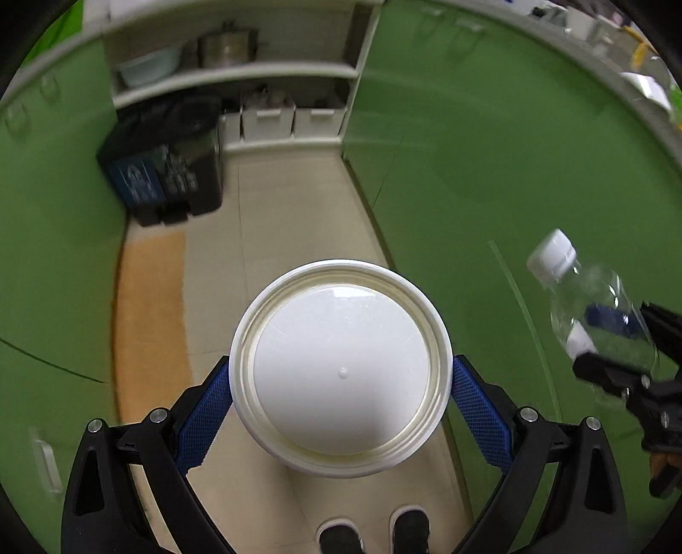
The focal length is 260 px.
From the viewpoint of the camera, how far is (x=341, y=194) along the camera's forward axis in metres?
0.99

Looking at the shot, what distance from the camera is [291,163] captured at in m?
1.02

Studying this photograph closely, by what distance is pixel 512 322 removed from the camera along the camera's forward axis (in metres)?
0.41

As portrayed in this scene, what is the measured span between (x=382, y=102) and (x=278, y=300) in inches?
32.08

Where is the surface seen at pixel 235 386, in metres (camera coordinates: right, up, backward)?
(-0.046, -0.042, -0.099)

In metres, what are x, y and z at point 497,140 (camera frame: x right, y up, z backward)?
(0.269, 0.259, -0.348)

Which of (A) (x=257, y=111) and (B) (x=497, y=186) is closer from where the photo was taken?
(B) (x=497, y=186)

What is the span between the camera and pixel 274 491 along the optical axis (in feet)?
1.66

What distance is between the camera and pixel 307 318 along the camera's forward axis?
116 millimetres

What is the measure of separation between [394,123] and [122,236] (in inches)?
39.42

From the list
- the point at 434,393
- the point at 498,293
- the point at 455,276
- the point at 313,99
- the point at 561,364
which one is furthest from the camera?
the point at 313,99

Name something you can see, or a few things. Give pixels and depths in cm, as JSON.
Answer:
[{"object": "orange mat", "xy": [149, 307], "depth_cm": 64.7}, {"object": "round white plastic lid", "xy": [341, 367], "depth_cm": 11.1}, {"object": "narrow beige tiled floor", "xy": [290, 222], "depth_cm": 88.0}, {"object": "black two-compartment trash bin", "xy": [166, 171], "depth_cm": 59.1}]

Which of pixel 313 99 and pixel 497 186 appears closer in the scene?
pixel 497 186

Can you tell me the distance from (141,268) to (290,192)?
2.028 ft

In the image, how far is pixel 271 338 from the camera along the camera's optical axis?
112 mm

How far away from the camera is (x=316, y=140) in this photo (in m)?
1.00

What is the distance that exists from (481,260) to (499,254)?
0.172 ft

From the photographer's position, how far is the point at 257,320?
0.11 m
